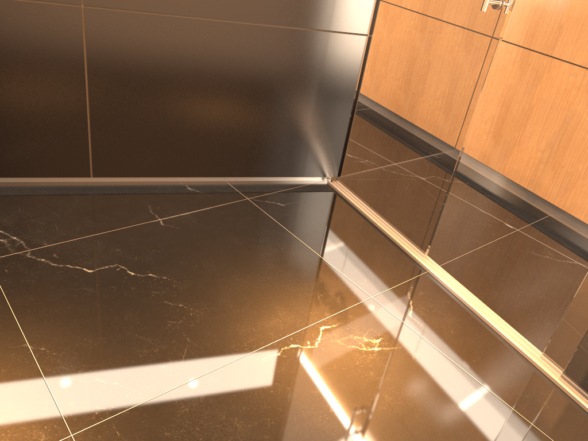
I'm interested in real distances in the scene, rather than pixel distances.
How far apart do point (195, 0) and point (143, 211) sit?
1.08 m

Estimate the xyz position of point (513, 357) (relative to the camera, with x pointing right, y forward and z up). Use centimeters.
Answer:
(91, 212, -57)

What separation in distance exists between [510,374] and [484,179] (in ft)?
6.63

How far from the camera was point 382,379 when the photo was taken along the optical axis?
191cm

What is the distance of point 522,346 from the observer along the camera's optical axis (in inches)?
85.9

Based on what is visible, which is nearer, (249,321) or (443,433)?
(443,433)

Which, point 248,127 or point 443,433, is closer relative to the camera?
point 443,433

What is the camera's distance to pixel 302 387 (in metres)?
1.82

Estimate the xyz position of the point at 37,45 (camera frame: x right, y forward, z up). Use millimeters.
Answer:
(-1188, 2360, 813)

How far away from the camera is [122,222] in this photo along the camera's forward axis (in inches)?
100.0

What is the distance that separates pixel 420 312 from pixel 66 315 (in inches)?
58.1

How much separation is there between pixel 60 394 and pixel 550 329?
6.71 feet

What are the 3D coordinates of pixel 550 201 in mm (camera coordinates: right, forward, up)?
(1667, 3304, 125)

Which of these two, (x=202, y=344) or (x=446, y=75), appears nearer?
(x=202, y=344)

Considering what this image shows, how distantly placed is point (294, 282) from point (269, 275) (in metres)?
0.12

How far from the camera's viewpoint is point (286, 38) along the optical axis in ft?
8.84

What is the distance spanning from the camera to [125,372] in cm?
175

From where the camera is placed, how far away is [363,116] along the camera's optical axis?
294cm

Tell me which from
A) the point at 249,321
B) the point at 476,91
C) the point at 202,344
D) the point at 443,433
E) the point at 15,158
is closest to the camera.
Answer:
the point at 443,433

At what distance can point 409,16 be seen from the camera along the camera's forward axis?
2.52 m

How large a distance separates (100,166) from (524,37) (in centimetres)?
277

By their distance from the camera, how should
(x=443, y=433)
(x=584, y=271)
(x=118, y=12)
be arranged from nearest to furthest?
(x=443, y=433) → (x=118, y=12) → (x=584, y=271)

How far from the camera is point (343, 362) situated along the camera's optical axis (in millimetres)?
1952
